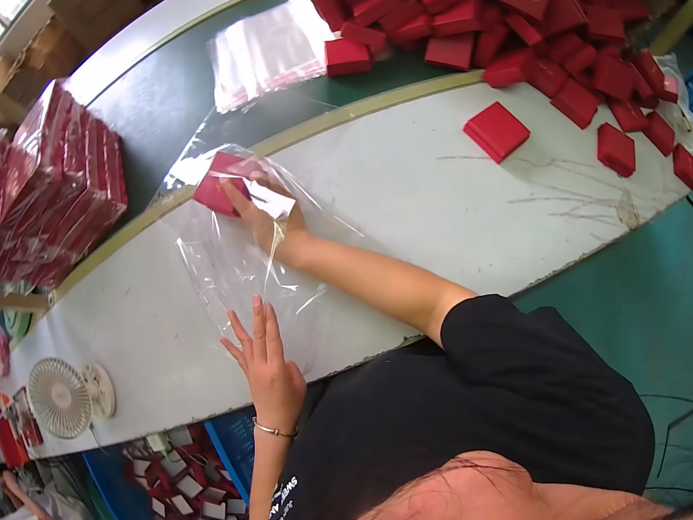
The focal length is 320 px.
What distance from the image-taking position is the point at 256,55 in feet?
2.007

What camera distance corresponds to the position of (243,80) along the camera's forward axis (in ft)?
1.953

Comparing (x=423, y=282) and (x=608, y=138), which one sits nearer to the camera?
(x=423, y=282)

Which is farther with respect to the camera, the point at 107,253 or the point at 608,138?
the point at 107,253

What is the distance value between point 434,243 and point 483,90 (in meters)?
0.344

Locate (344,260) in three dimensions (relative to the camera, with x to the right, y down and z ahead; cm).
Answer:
(-0.2, 0.0, 41.9)

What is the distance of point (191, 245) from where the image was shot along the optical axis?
1.608 feet

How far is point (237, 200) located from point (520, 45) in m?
0.609

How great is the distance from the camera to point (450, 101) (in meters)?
0.529

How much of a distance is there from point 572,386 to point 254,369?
0.354 meters

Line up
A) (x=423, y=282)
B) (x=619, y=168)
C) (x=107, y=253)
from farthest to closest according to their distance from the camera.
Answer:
(x=107, y=253), (x=619, y=168), (x=423, y=282)

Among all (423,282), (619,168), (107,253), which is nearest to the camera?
(423,282)

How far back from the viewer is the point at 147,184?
1.974 feet

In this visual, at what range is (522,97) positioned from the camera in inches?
20.37

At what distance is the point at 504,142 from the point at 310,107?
373 mm

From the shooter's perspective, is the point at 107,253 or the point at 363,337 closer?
the point at 363,337

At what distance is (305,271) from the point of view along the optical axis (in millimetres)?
443

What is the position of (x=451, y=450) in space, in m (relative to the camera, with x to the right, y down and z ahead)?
(0.070, 0.132, 0.181)

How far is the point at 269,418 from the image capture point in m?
0.364

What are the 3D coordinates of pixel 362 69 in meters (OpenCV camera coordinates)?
(0.021, -0.384, 0.555)

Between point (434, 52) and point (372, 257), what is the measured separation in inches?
17.95

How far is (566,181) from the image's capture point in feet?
1.569

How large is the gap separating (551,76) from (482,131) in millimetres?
267
